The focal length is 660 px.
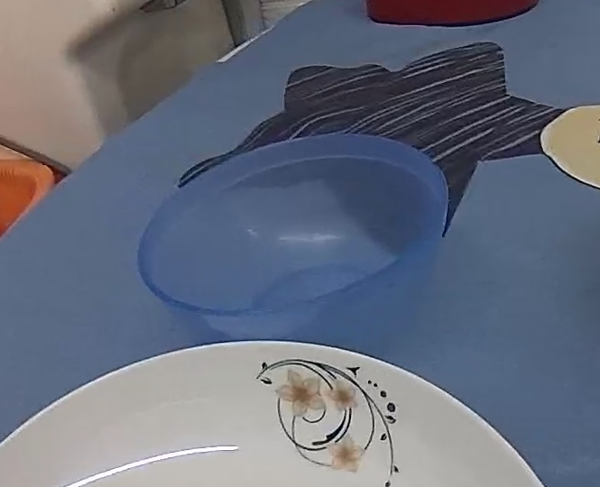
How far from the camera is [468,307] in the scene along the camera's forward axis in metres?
0.225

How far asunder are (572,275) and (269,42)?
0.359 meters

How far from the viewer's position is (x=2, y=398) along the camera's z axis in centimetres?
24.7

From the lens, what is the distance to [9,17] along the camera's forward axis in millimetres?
511

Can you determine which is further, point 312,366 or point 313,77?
point 313,77

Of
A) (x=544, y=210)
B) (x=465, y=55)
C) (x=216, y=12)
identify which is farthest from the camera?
(x=216, y=12)

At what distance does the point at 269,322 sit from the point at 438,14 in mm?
370

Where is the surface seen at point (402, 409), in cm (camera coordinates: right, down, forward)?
(2.3, 3.7, 14.7)

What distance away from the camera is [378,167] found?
243mm

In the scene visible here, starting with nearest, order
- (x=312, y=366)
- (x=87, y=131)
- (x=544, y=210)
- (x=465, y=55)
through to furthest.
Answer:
(x=312, y=366) → (x=544, y=210) → (x=465, y=55) → (x=87, y=131)

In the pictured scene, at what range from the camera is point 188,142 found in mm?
389

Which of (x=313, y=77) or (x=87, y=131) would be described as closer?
(x=313, y=77)

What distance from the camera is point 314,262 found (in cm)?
26.6

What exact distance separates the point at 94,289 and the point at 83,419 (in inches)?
5.13

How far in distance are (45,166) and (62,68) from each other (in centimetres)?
12.5

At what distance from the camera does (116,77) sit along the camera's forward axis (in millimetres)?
571

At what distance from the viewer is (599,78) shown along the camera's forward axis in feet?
1.164

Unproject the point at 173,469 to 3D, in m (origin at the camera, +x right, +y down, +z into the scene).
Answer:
(-0.033, 0.057, 0.164)

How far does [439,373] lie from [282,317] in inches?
2.44

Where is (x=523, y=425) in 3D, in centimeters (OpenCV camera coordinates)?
(6.4, 5.1, 18.1)

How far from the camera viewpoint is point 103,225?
335 mm

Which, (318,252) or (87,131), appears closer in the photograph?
(318,252)

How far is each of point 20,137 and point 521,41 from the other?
452mm
